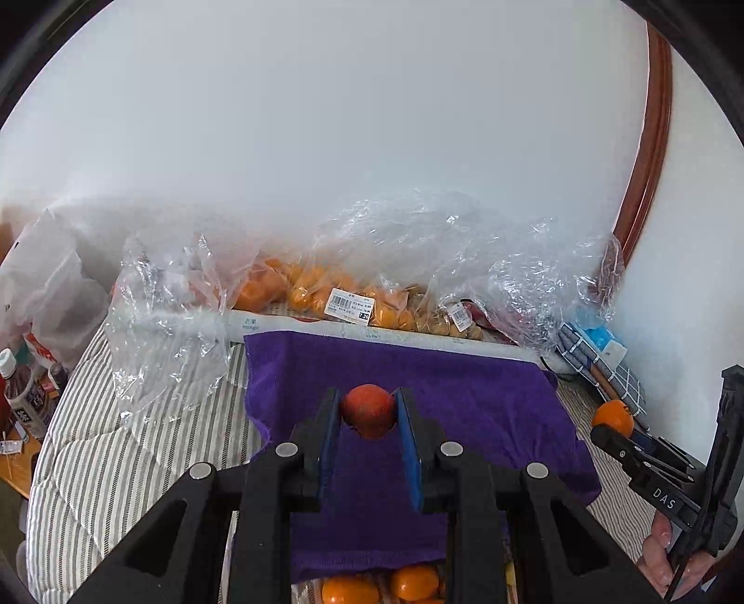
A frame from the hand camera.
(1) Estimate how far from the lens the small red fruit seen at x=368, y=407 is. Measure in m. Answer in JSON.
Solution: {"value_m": 0.114}
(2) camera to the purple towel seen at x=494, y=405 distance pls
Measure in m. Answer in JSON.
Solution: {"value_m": 0.300}
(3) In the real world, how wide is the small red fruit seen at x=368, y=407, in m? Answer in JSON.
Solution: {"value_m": 0.024}
